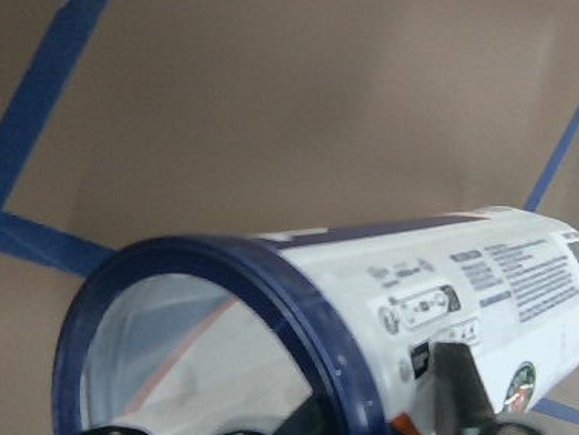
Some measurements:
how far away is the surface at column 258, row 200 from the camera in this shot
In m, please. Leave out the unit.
0.234
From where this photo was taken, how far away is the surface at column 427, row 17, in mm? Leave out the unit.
260
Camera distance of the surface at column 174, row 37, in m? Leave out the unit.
0.196
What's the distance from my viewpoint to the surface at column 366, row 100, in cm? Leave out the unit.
25.2
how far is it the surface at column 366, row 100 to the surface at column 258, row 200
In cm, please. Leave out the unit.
5.4
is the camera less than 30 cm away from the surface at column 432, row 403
Yes
